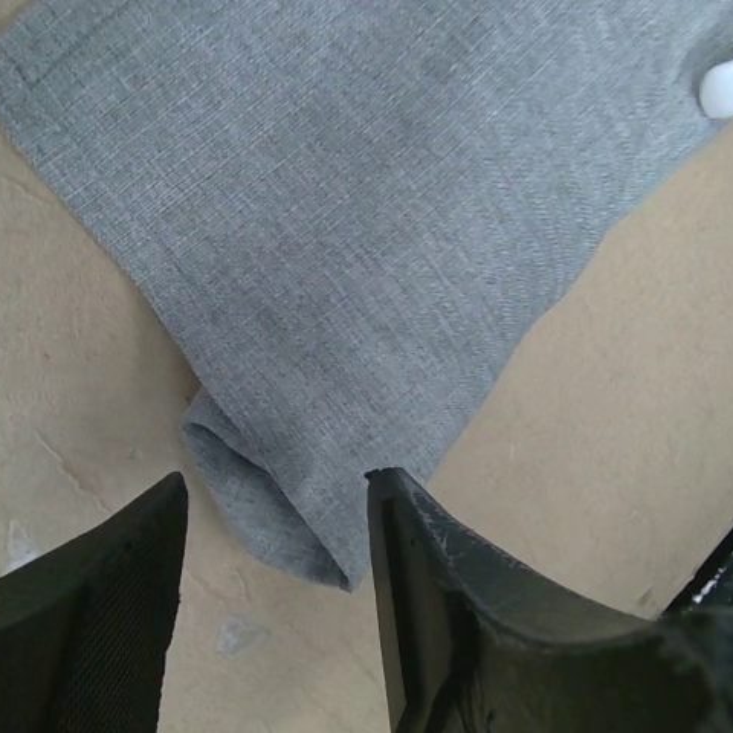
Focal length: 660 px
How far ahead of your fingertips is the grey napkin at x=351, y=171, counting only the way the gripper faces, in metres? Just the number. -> 0.061
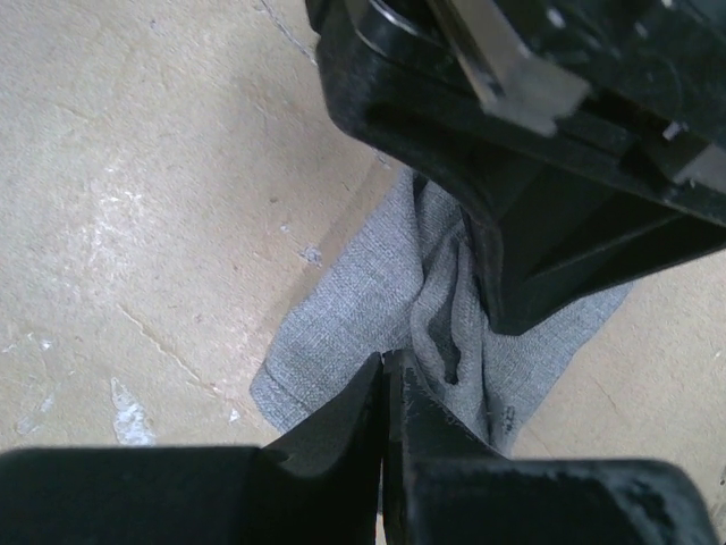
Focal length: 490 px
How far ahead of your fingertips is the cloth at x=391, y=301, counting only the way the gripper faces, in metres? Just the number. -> 0.019
